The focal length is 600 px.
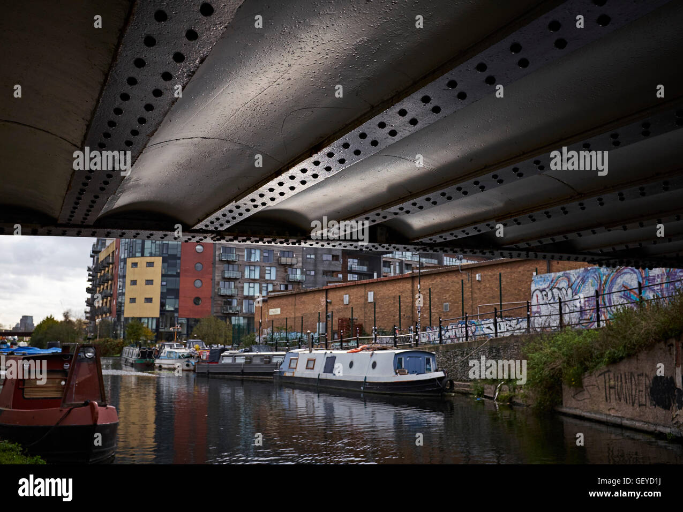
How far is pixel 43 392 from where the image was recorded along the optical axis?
11271 mm

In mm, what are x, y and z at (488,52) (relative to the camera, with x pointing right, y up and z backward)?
(758, 1049, -3065)

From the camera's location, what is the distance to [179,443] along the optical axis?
12.8m

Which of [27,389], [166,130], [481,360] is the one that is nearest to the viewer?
[166,130]

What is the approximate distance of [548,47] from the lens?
2.96 metres

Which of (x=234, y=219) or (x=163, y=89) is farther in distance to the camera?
(x=234, y=219)

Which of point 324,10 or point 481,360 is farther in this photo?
point 481,360

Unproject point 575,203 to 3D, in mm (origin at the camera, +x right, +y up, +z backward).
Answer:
(2345, 530, -5984)

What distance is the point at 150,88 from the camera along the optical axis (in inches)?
121

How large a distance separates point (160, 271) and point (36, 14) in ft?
254

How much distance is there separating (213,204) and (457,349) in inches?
711

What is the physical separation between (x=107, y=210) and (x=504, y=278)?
26.3 meters

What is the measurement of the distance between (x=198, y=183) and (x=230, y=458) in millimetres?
6966

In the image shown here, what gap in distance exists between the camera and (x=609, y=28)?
280 cm

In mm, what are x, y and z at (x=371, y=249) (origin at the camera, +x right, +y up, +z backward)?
(394, 88, -7814)

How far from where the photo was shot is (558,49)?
2.94 meters

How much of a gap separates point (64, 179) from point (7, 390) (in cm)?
778

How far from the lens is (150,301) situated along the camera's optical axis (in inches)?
3031

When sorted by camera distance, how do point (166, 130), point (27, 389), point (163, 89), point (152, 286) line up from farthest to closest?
point (152, 286)
point (27, 389)
point (166, 130)
point (163, 89)

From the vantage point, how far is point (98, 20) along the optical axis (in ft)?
8.99

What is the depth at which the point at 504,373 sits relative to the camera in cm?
1927

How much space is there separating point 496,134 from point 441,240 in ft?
9.96

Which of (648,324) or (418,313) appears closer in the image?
(648,324)
